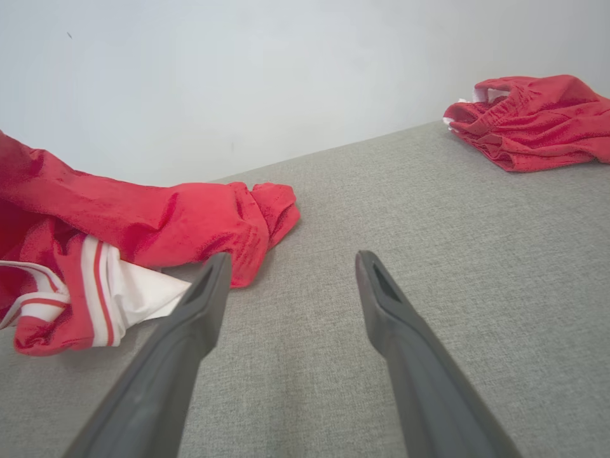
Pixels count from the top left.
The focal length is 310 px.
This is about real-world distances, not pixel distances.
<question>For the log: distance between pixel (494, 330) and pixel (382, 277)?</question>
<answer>11 centimeters</answer>
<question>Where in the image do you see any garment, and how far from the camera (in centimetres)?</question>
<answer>(164, 222), 25 centimeters</answer>
